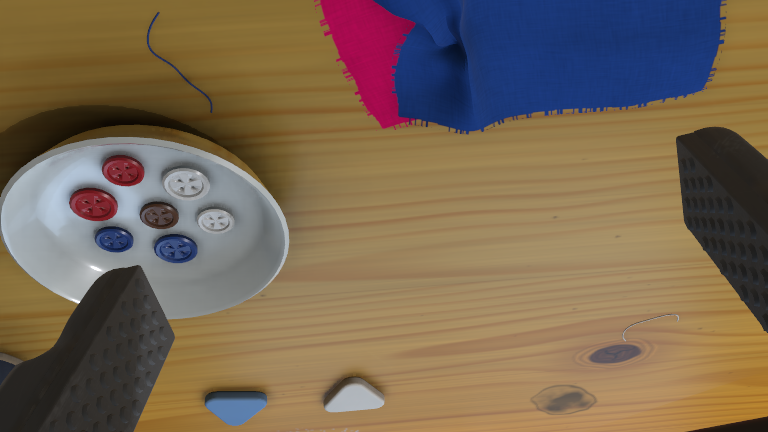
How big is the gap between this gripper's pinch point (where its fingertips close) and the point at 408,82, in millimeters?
150

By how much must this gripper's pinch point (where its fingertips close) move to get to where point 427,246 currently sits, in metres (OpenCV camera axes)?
(0.017, 0.010, 0.220)

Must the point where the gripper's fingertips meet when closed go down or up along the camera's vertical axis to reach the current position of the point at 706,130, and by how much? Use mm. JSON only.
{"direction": "up", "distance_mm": 22}

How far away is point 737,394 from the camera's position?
1.740 feet

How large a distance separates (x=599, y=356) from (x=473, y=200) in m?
0.183

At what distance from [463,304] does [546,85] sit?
0.157 meters

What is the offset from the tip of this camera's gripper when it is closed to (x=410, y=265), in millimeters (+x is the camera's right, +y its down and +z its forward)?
(9, 20, 230)

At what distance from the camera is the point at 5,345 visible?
15.93 inches

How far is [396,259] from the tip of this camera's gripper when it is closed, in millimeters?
226

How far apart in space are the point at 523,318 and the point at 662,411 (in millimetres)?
185

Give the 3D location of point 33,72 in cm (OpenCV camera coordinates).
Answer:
(-13.1, -5.4, 27.5)

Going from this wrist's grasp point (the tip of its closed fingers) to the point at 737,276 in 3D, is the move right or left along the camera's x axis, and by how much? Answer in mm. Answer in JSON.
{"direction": "right", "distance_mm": 55}

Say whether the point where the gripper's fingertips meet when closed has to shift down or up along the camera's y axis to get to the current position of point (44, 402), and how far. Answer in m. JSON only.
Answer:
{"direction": "down", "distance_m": 0.024}

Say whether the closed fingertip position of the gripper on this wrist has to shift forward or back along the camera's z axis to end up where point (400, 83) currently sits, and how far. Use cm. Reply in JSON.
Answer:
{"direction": "forward", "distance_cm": 13.8}

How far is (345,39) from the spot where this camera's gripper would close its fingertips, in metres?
0.143

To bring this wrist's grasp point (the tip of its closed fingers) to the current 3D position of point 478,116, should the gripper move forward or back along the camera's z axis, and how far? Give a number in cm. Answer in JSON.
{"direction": "forward", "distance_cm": 13.9}

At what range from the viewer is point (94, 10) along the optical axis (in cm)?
25.8

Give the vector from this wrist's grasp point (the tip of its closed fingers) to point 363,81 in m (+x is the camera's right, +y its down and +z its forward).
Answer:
(-0.013, -0.059, 0.137)

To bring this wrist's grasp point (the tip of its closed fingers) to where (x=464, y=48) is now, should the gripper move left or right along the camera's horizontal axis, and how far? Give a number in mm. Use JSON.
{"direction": "right", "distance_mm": 24}

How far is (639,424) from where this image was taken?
554 mm
